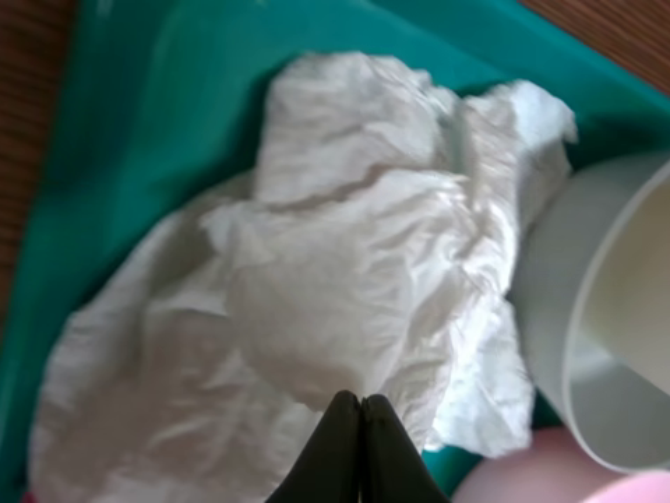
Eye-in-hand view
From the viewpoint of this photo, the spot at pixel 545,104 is 15.0 centimeters away.
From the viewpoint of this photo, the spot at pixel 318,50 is 13.1 centimeters away.
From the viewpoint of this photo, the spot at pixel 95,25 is 10.1 centimeters away.
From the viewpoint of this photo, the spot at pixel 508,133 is 14.4 centimeters away.
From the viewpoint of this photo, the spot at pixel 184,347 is 12.2 centimeters away.
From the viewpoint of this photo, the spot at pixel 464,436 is 17.3 centimeters away.
